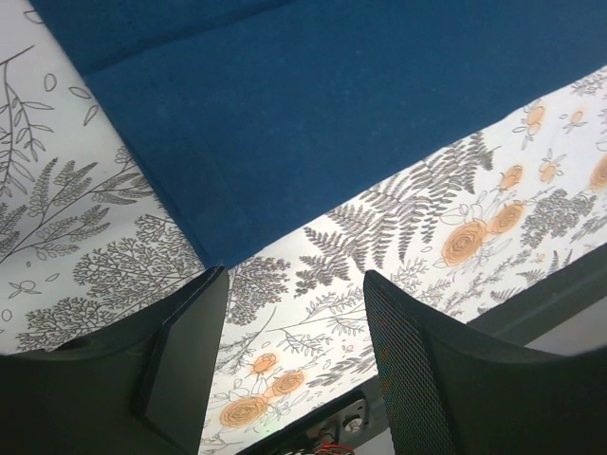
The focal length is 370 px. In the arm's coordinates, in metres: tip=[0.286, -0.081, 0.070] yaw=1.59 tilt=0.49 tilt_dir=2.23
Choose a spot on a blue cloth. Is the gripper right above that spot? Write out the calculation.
Blue cloth: at (260, 113)
Spot straight below the gripper: (251, 211)
Offset right in the image ≈ 0.007 m
Offset up in the image ≈ 0.050 m
Image right, in the arm's axes = (cos(yaw), sin(yaw)) = (cos(1.59), sin(1.59)) = (-0.019, 1.000)
Image up, in the arm's axes = (-sin(yaw), cos(yaw)) = (-1.000, -0.019)
Move = offset right · image right + offset up · image up = 0.007 · (-0.019, 1.000) + 0.050 · (-1.000, -0.019) = (-0.050, 0.006) m
Target = tip + move = (0.286, -0.081) + (-0.050, 0.006) = (0.236, -0.075) m
Distance to move = √((-0.050)² + 0.006²) = 0.050 m
Lined up (within 0.02 m)? 0.050 ≥ 0.02, so no
